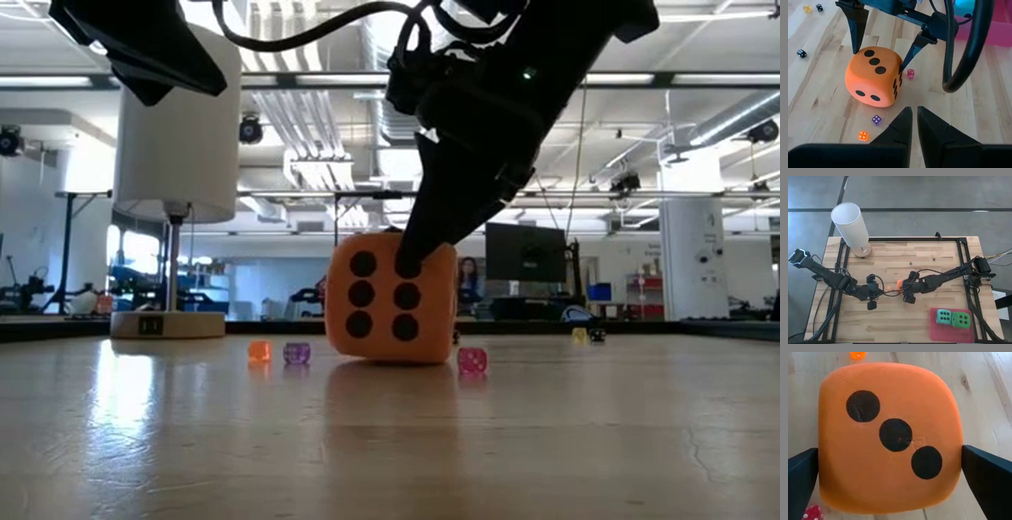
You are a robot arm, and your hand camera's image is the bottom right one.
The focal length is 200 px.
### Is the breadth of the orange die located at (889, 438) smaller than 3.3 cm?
nope

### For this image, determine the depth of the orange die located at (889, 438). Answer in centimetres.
10.2 cm

